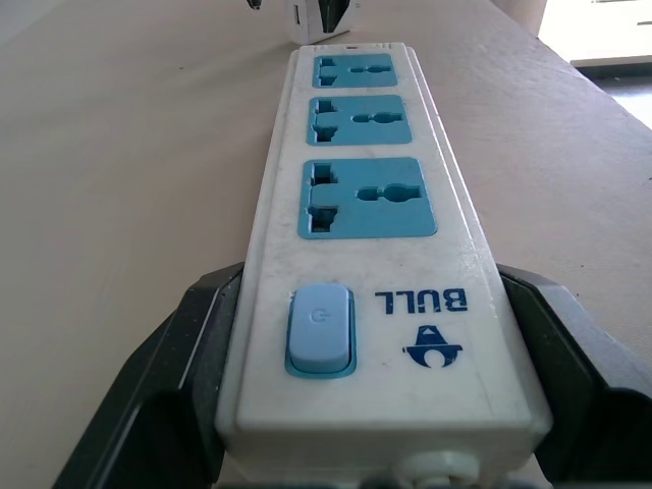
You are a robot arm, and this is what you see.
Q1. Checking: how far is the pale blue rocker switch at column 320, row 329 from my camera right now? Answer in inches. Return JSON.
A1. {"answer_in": 2.9}

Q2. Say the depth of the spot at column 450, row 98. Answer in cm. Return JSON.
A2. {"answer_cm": 21.0}

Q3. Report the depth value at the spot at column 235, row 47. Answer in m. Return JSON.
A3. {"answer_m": 0.270}

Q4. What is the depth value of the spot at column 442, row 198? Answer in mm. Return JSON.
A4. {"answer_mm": 103}

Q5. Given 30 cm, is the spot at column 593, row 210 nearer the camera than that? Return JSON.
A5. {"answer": true}

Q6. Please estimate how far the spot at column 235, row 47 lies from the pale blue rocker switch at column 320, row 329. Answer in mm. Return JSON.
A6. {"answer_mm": 255}

